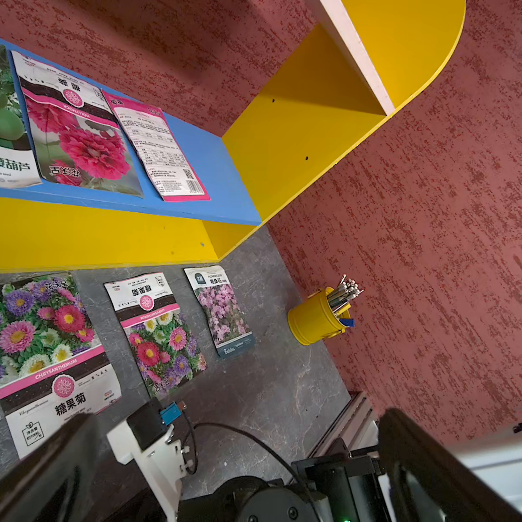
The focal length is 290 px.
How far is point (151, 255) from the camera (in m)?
0.506
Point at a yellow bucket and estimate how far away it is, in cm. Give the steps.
Location: (314, 323)
Edge pixels: (289, 326), (332, 311)
Size in the image = sqrt((332 - 289)**2 + (326 - 311)**2) = 46 px
Actual size ~ 10.9 cm
Distance from the camera = focal length * actual size / size in the image = 290 * 10.9 / 46 = 68.7 cm
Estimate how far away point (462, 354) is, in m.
0.665
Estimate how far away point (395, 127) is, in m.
0.731
